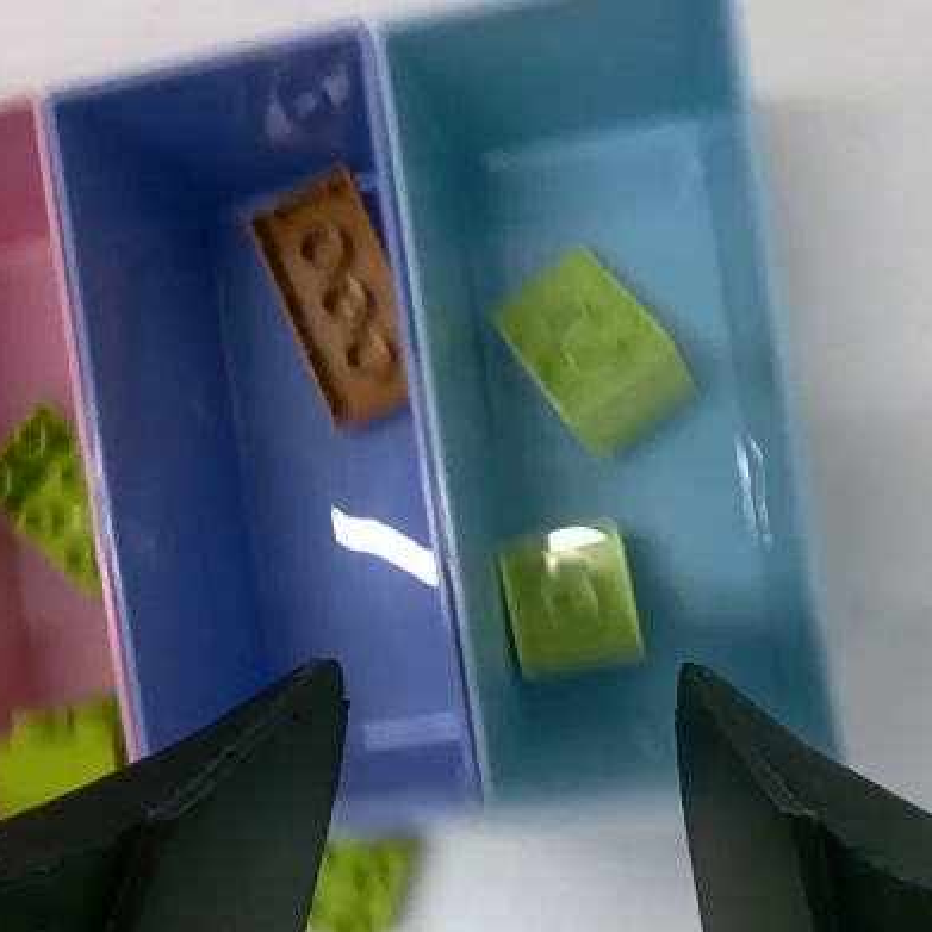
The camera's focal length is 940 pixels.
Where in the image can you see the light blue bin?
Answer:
713,263
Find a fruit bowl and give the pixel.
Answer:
Not found.
